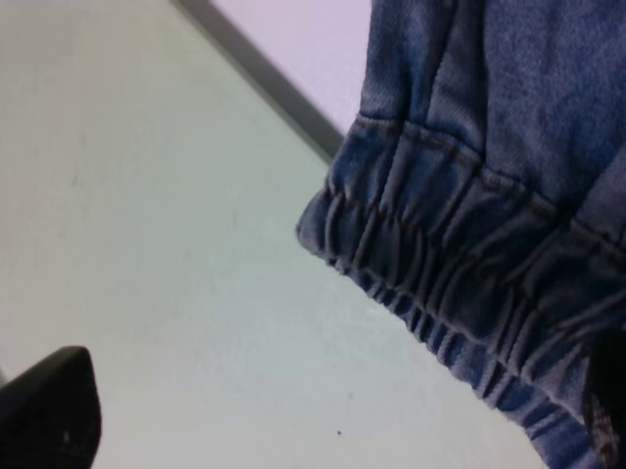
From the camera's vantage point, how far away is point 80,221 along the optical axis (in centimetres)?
30.0

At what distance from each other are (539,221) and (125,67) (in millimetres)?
194

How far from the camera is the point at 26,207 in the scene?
0.32 metres

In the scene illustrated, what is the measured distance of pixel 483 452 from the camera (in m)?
0.21

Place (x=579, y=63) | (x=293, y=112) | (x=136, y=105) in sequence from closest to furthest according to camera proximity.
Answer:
1. (x=579, y=63)
2. (x=293, y=112)
3. (x=136, y=105)

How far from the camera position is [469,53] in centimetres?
15.9

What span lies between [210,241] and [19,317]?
0.15 m

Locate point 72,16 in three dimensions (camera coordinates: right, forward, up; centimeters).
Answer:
(-11.2, 28.0, 10.1)

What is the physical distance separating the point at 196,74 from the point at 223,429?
0.517 ft

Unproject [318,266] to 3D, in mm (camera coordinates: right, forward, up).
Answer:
(2, 232, -14)

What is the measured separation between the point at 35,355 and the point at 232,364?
14.1 centimetres

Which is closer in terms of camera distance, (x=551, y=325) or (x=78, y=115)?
(x=551, y=325)

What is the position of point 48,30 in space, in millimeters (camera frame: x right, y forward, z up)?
(-128, 290, 97)

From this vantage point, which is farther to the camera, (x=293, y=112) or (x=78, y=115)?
(x=78, y=115)

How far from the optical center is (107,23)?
0.884 ft

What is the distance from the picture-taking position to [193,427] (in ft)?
0.93

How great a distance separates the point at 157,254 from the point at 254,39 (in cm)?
10.8

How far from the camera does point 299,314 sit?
0.24m

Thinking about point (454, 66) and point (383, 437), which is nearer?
point (454, 66)

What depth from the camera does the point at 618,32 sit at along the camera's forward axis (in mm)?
143

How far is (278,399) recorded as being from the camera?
0.25 metres

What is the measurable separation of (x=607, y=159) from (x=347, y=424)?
143mm

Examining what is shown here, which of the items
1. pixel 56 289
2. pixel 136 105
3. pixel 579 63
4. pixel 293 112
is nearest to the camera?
pixel 579 63
